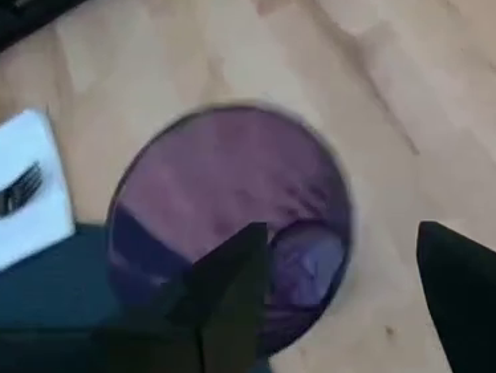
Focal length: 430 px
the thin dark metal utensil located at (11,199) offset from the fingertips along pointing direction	23.1 centimetres
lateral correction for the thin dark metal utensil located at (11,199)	Left
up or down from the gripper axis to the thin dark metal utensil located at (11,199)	Down
